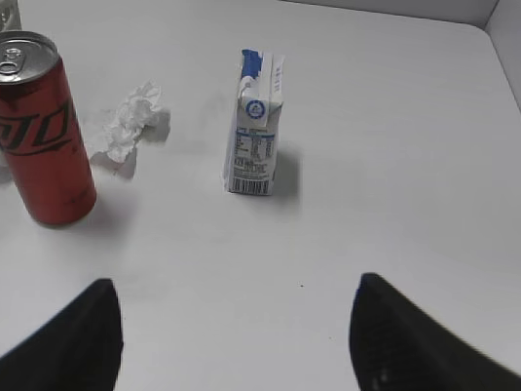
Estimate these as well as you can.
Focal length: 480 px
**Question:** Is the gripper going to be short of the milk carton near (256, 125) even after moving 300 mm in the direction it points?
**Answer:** no

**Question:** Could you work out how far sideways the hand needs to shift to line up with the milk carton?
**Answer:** 17 mm right

